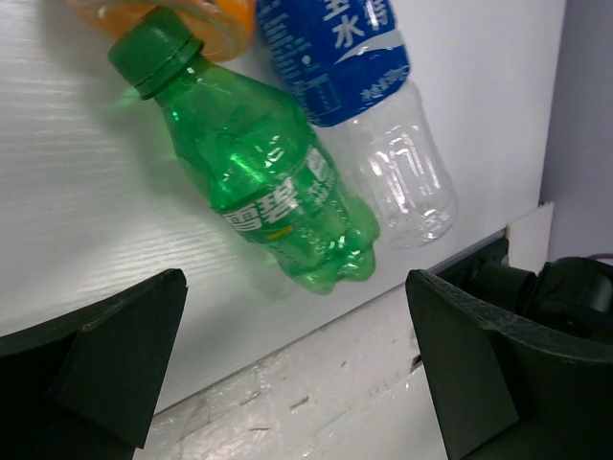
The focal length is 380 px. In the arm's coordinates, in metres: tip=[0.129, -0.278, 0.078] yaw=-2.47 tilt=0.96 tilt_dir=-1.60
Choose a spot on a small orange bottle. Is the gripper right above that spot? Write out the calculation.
Small orange bottle: at (222, 23)
Where the gripper would land: (206, 245)
Offset right in the picture ~ -0.018 m (measured parallel to the ground, though from here the point appears right of the landing spot)
Offset up in the picture ~ 0.092 m
Picture right, in the arm's axes = (cos(yaw), sin(yaw)) = (cos(-2.47), sin(-2.47)) = (-0.783, -0.622)
Picture up, in the arm's axes = (-sin(yaw), cos(yaw)) = (0.622, -0.783)
Move = offset right * picture right + offset up * picture up = -0.018 * (-0.783, -0.622) + 0.092 * (0.622, -0.783) = (0.071, -0.061) m
Goal = tip + move = (0.129, -0.278) + (0.071, -0.061) = (0.200, -0.339) m
Distance to move = sqrt(0.071**2 + (-0.061)**2) = 0.094 m
Lined up (within 0.02 m)? 0.094 >= 0.02, so no
